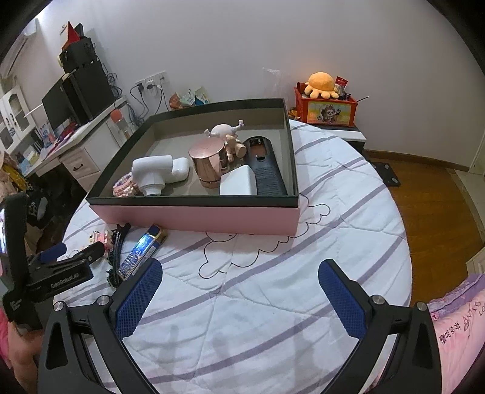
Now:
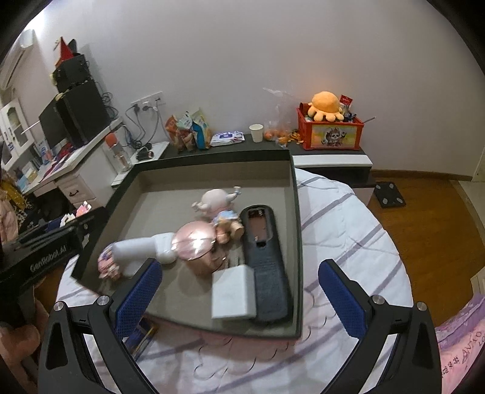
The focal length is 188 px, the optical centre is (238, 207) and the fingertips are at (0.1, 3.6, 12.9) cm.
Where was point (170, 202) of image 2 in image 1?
[181, 144]
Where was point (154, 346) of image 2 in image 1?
[162, 252]
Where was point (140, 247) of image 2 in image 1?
[158, 160]
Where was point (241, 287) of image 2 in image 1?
[245, 178]
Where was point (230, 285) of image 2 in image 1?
[236, 179]
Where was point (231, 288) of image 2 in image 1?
[236, 181]
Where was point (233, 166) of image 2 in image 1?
[235, 113]
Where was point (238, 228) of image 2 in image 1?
[241, 147]
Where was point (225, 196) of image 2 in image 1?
[230, 128]
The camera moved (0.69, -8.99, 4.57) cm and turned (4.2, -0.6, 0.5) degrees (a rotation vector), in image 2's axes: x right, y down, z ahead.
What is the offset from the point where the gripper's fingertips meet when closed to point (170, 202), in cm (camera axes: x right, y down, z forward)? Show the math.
Same point in image 1: (181, 144)
Lens distortion: too large to triangulate
Estimated depth ≈ 30.2 cm
Right of the camera ≈ -11.5 cm
Down from the camera ≈ -0.9 cm
From the fingertips = (right, down, depth) - fingertips = (-11.5, -0.9, 30.2) - (0.1, 3.6, 12.9) = (-11.6, -4.5, 17.3) cm
Between the fingers? no
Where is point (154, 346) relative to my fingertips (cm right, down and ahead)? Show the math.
Same point in image 1: (162, 252)
Lens distortion: too large to triangulate
Estimated depth ≈ 15.5 cm
Right of the camera ≈ -9.7 cm
Down from the camera ≈ 15.9 cm
From the fingertips = (right, down, depth) - fingertips = (-9.7, 15.9, 15.5) - (0.1, 3.6, 12.9) = (-9.8, 12.3, 2.6) cm
Between the fingers? no
